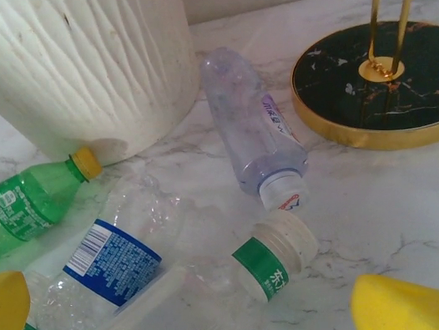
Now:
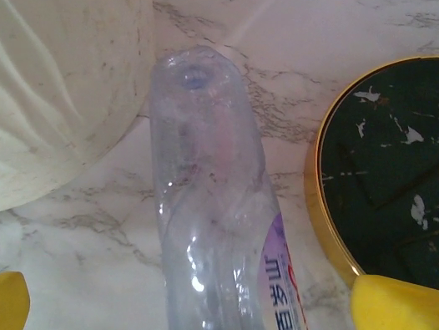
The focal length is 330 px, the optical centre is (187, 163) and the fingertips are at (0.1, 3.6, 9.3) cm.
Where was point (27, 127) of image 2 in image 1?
[150, 88]
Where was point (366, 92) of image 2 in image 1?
[313, 51]
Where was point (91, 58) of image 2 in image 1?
[172, 55]
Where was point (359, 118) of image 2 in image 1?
[311, 62]
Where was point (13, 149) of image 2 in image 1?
[144, 101]
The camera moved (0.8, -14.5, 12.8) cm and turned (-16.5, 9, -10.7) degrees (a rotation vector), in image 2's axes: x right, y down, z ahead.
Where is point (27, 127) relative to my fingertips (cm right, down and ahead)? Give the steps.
In image 1: (150, 88)
Lens distortion: small
With the camera's turn undone = (150, 88) rotated by (16.5, -9, 10.7) degrees = (115, -38)
Parallax in y = -38 - 127 = -165 px
Pixels from centre = -38 - 163 = -201 px
Depth = (focal length × move down - pixels from centre × move ahead) / parallax = (330 × (-14.5) - (-201) × 12.8) / (-165) = (-4785 - (-2572.8)) / (-165) = -2212.2 / (-165) = 13.4 cm
Right of the camera = (x - centre x) × depth / focal length = (27 - 187) × 13.4 / 330 = -6.5 cm
Down from the camera = (y - centre y) × depth / focal length = (127 - 163) × 13.4 / 330 = -1.5 cm
From the fingertips = (right, down, depth) - fingertips = (-6.5, -1.5, 13.4) - (0.1, 3.6, 9.3) = (-6.6, -5.1, 4.1) cm
If I closed now, would that point be between the fingertips? no
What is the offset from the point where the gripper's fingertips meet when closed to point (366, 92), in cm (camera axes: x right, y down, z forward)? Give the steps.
In image 1: (313, 51)
Lens distortion: small
With the camera's turn undone = (313, 51) rotated by (16.5, -9, 10.7) degrees = (299, -35)
Parallax in y = -35 - 92 = -127 px
Pixels from centre = -35 - 163 = -198 px
Depth = (focal length × move down - pixels from centre × move ahead) / parallax = (330 × (-14.5) - (-198) × 12.8) / (-127) = (-4785 - (-2534.4)) / (-127) = -2250.6 / (-127) = 17.7 cm
Right of the camera = (x - centre x) × depth / focal length = (366 - 187) × 17.7 / 330 = 9.6 cm
Down from the camera = (y - centre y) × depth / focal length = (92 - 163) × 17.7 / 330 = -3.8 cm
From the fingertips = (right, down, depth) - fingertips = (9.6, -3.8, 17.7) - (0.1, 3.6, 9.3) = (9.5, -7.4, 8.4) cm
If I closed now, would that point be between the fingertips? no
